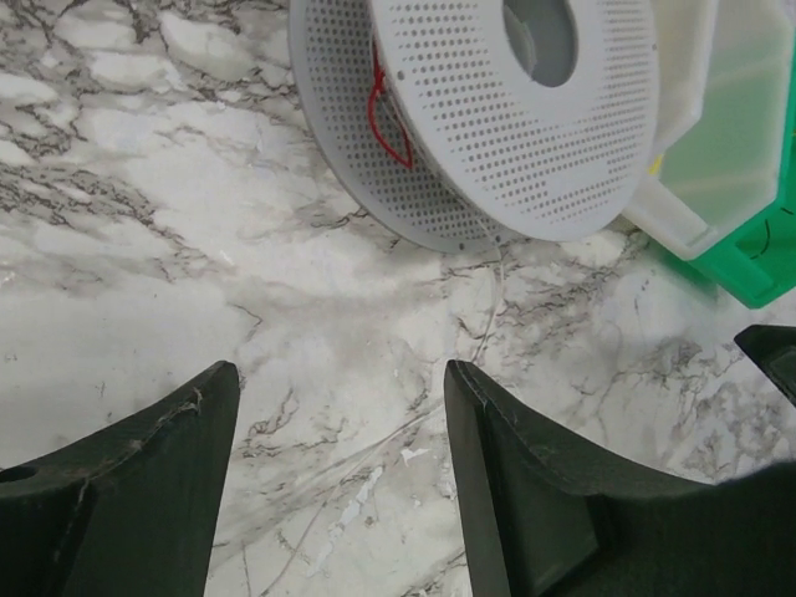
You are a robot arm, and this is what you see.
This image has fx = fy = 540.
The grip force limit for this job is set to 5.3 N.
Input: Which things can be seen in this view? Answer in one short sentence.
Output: A grey perforated reel with a red strand and a thin pale strand, some green and translucent plastic containers, and black gripper fingers are in view on a marble-patterned surface.
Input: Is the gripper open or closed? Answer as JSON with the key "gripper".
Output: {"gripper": "open"}
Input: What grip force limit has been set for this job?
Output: 5.3 N
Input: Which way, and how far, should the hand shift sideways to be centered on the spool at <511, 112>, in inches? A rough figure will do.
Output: 3 in to the right
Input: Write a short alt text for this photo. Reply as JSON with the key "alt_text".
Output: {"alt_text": "Black gripper fingers above a marble-patterned surface with a grey perforated reel and green and translucent plastic containers"}
